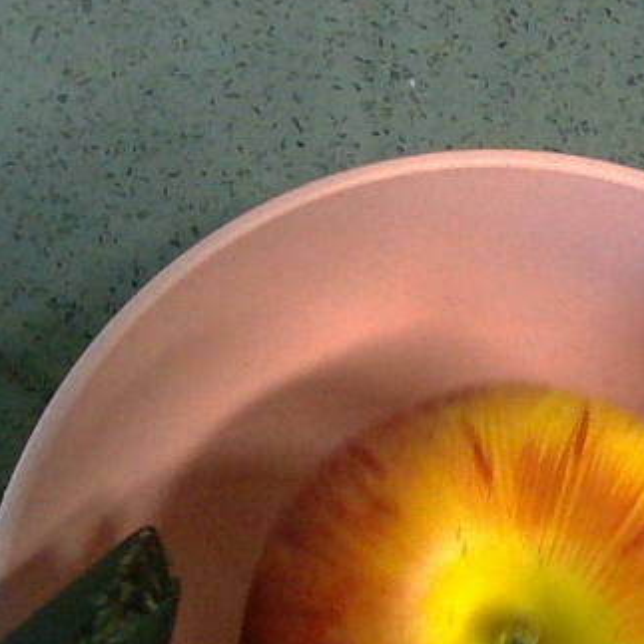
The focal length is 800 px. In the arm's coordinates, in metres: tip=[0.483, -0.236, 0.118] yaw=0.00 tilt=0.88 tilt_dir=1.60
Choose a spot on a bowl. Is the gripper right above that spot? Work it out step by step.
Bowl: pixel (431, 280)
Where the gripper would land: (479, 537)
Offset right in the image ≈ -0.006 m
Offset up in the image ≈ 0.045 m
Image right, in the arm's axes = (cos(yaw), sin(yaw)) = (cos(0.00), sin(0.00)) = (1.000, 0.000)
Image up, in the arm's axes = (-sin(yaw), cos(yaw)) = (0.000, 1.000)
Move = offset right × image right + offset up × image up = -0.006 × (1.000, 0.000) + 0.045 × (0.000, 1.000) = (-0.006, 0.045) m
New position = tip + move = (0.483, -0.236) + (-0.006, 0.045) = (0.477, -0.191) m
Distance to move = √((-0.006)² + 0.045²) = 0.045 m
Lined up (within 0.02 m)? 0.045 ≥ 0.02, so no
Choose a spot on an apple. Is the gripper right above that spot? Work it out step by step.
Apple: pixel (523, 635)
Where the gripper would land: (479, 537)
Offset right in the image ≈ 0.004 m
Offset up in the image ≈ -0.012 m
Image right, in the arm's axes = (cos(yaw), sin(yaw)) = (cos(0.00), sin(0.00)) = (1.000, 0.000)
Image up, in the arm's axes = (-sin(yaw), cos(yaw)) = (0.000, 1.000)
Move = offset right × image right + offset up × image up = 0.004 × (1.000, 0.000) + (-0.012) × (0.000, 1.000) = (0.004, -0.012) m
New position = tip + move = (0.483, -0.236) + (0.004, -0.012) = (0.487, -0.248) m
Distance to move = √(0.004² + (-0.012)²) = 0.013 m
Lined up (within 0.02 m)? 0.013 < 0.02, so yes
